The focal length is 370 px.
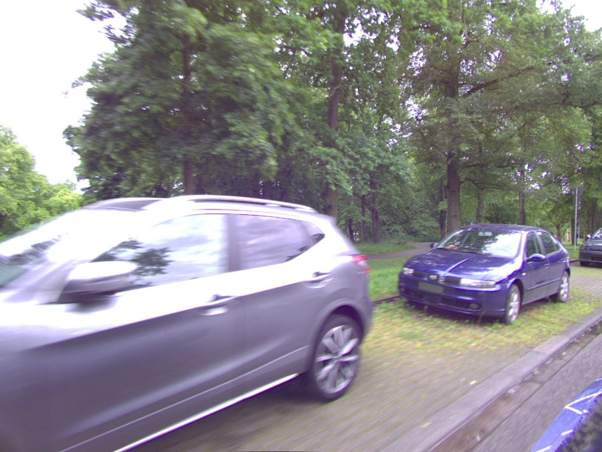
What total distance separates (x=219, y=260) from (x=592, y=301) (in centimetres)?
743

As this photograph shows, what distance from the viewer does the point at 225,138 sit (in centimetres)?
652

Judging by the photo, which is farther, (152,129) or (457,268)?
(152,129)

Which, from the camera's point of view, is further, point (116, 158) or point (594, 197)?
point (594, 197)

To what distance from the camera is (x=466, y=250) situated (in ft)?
21.7

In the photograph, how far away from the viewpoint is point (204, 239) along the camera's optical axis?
2244mm

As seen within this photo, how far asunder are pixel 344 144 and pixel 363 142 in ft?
3.25

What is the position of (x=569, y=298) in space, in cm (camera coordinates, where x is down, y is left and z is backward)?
(132, -509, -748)

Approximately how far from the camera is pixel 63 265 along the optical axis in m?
2.97

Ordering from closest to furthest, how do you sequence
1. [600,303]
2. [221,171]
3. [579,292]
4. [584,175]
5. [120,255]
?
[120,255]
[600,303]
[579,292]
[221,171]
[584,175]

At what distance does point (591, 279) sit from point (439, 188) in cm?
2776

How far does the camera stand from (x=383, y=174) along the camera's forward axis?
14409 millimetres

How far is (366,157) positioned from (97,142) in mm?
7987

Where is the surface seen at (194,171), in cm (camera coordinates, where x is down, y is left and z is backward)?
(-146, 297, -1018)

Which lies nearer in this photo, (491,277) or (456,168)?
(491,277)

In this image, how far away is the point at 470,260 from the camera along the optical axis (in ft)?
19.7

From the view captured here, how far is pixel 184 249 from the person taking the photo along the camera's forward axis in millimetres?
2242

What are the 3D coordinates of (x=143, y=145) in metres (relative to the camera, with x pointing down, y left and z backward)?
(-1.91, 3.89, -8.92)

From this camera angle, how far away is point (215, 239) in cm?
243

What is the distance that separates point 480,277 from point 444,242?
170cm

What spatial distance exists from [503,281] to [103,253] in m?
5.38

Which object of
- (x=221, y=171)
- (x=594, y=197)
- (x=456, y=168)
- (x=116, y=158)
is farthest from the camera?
(x=594, y=197)

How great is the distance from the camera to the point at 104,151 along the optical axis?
755 cm
